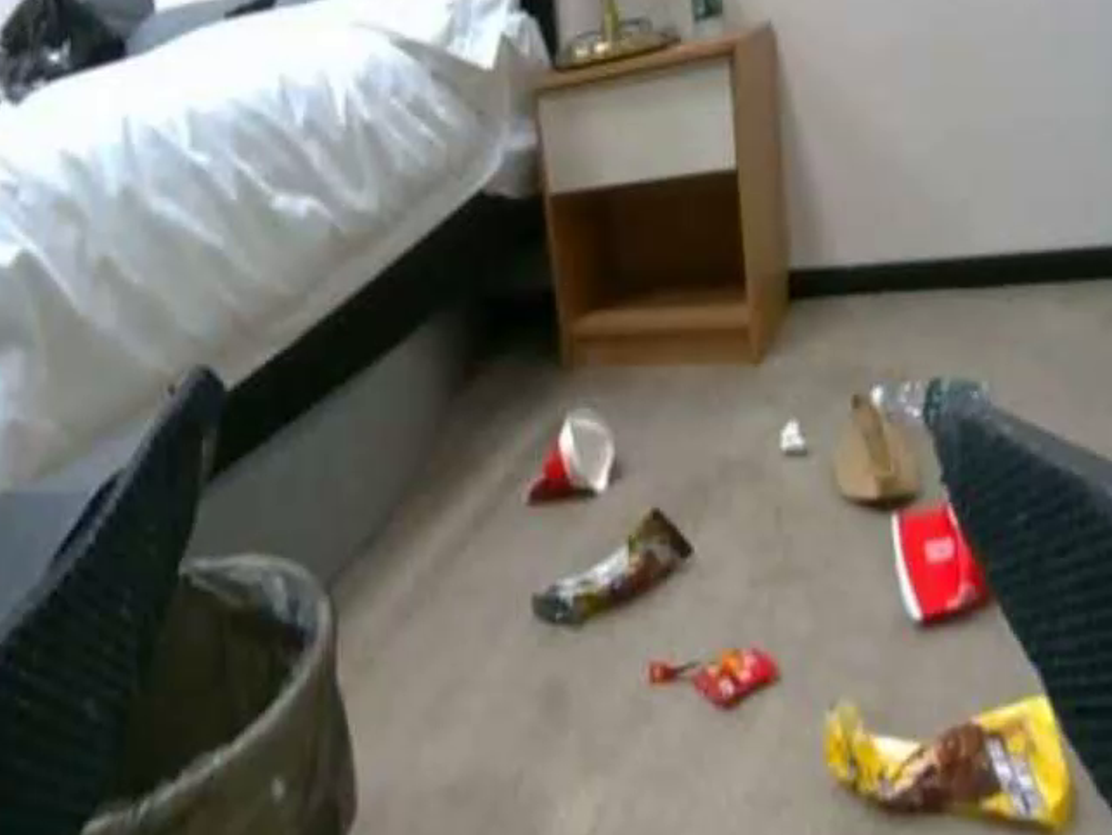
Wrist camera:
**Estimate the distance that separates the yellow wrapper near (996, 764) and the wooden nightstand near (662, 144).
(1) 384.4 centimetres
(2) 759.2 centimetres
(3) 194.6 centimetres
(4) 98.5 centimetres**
(4) 98.5 centimetres

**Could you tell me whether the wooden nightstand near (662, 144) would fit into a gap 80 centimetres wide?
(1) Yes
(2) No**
(1) Yes

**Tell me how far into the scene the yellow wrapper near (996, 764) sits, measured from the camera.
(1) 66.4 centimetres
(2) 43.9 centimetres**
(1) 66.4 centimetres

